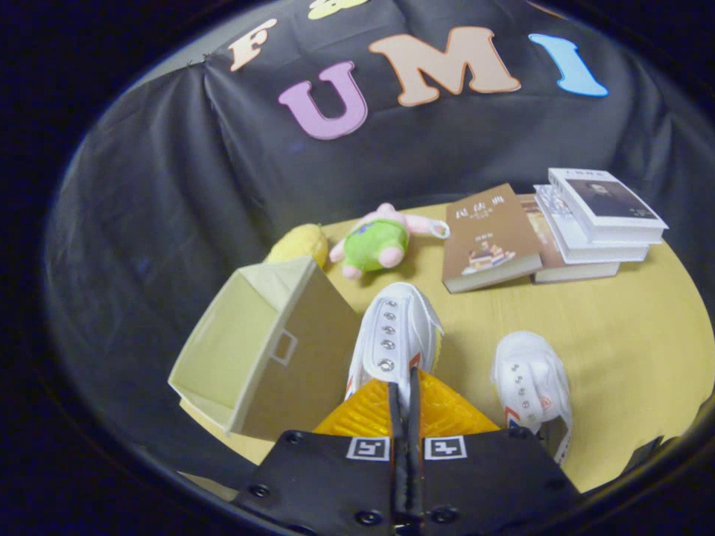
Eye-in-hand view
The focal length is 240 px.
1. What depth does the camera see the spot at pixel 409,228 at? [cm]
47.1
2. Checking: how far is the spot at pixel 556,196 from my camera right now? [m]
0.350
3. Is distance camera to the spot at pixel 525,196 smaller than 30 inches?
yep
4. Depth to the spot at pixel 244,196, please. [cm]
92.5
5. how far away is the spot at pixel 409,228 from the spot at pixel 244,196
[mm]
790
